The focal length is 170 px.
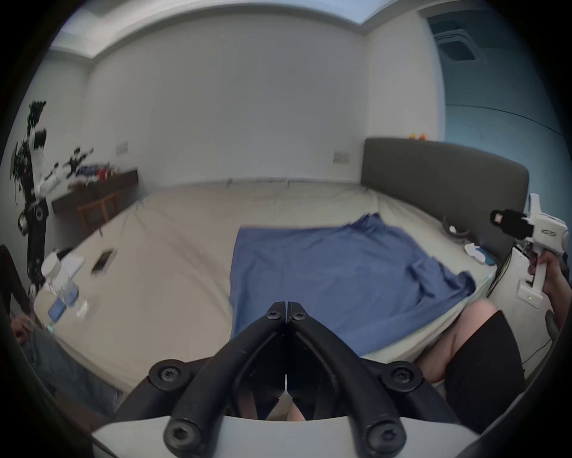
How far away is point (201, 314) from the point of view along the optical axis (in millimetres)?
279

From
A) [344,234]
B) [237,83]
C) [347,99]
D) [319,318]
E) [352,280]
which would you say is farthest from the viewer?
[347,99]

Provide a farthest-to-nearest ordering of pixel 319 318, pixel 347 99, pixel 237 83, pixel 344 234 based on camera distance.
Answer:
pixel 347 99 → pixel 237 83 → pixel 344 234 → pixel 319 318

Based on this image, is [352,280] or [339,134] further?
[339,134]

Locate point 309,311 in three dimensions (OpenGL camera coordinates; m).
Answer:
(0.046, -0.160, -0.305)

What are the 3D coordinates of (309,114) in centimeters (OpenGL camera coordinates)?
(20.6, 102.0, -126.7)

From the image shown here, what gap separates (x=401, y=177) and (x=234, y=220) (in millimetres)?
1209

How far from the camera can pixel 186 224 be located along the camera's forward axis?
61.8 centimetres

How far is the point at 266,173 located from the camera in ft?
4.76

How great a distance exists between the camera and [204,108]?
1.08 metres

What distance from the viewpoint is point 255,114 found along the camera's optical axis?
1.20 metres

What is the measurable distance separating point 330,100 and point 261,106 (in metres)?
0.63

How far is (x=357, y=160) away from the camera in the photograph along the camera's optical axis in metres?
1.53

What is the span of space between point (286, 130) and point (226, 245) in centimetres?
122.8

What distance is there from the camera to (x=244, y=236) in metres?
0.56

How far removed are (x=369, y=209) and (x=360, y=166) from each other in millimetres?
915

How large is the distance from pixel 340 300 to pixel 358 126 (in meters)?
1.67

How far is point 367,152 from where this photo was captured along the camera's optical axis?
4.674 ft

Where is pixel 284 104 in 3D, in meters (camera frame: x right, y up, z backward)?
(-0.019, 1.071, -1.196)

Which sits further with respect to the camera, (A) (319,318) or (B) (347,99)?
(B) (347,99)

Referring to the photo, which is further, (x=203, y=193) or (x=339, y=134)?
(x=339, y=134)

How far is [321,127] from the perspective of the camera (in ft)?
4.39

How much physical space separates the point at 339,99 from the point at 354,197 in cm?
100.5
